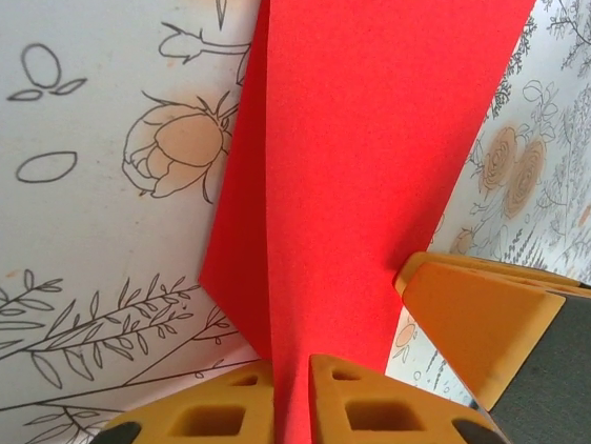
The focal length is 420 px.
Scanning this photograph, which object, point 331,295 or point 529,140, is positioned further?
point 529,140

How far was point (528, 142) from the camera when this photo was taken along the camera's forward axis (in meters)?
0.188

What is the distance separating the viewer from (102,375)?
80mm

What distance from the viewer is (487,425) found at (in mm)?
62

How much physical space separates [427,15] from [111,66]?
0.078 meters

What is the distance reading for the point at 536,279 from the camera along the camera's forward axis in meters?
0.147

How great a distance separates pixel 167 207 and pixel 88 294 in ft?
0.067

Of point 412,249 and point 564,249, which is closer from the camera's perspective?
point 412,249

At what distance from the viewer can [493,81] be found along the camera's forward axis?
14.1 centimetres

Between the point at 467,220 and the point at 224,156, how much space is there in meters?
0.127

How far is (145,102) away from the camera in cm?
6.6

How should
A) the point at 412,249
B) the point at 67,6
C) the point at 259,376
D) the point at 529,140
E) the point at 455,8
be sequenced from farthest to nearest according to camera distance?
the point at 529,140
the point at 412,249
the point at 455,8
the point at 259,376
the point at 67,6

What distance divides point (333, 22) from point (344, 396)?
7.1 cm

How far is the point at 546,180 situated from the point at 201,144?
0.709ft

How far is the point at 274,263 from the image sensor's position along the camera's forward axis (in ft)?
0.307

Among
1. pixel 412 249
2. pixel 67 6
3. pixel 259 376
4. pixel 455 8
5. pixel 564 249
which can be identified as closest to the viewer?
pixel 67 6

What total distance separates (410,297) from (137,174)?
93mm

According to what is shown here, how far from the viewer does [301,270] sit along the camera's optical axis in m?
0.102

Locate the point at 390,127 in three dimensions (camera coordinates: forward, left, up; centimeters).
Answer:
(10.8, -2.5, 2.4)

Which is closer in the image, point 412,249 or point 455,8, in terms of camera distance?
point 455,8

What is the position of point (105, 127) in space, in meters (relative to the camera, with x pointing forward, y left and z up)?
(0.064, 0.030, 0.015)

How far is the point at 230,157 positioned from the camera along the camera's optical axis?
8.1cm

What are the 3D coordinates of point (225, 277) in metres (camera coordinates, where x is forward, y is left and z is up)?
(0.089, 0.015, -0.012)
